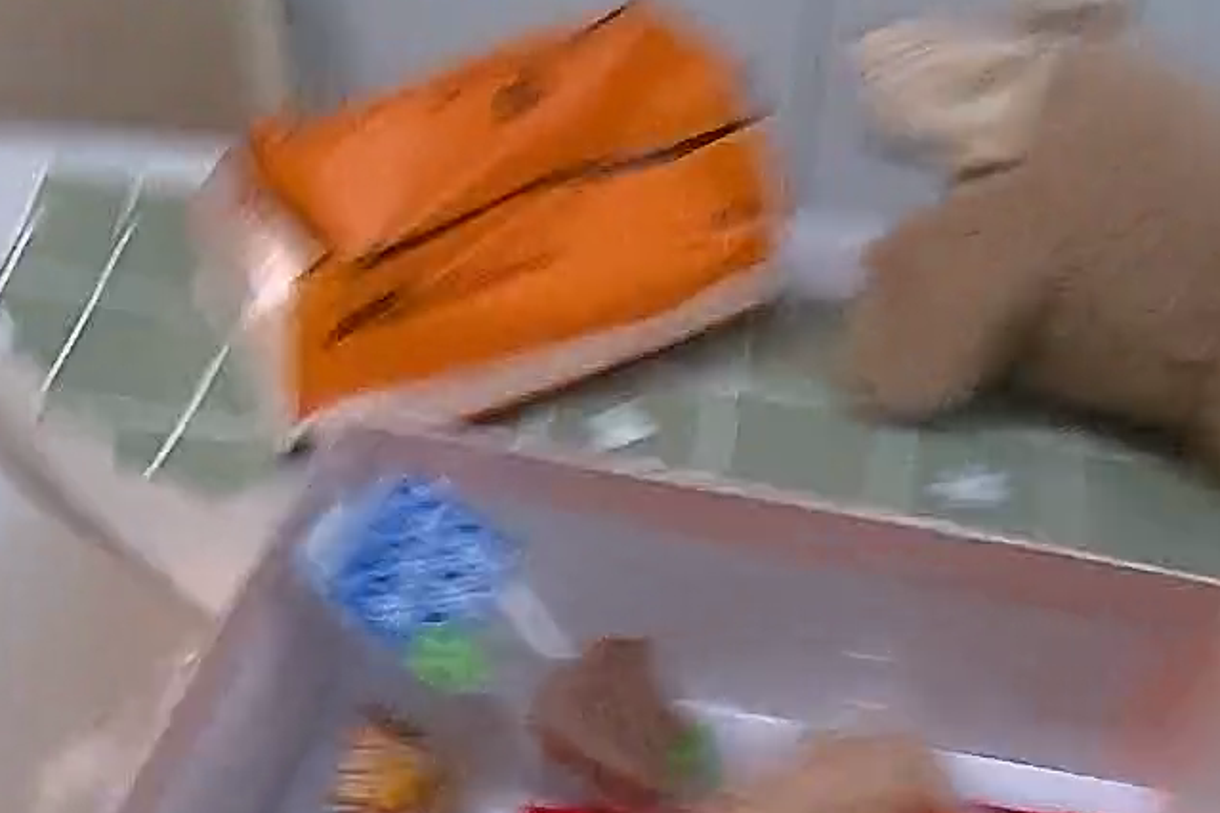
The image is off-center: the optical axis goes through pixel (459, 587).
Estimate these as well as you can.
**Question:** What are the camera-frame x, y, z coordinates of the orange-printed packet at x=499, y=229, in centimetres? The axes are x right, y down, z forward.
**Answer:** (1.5, -8.5, 37.4)

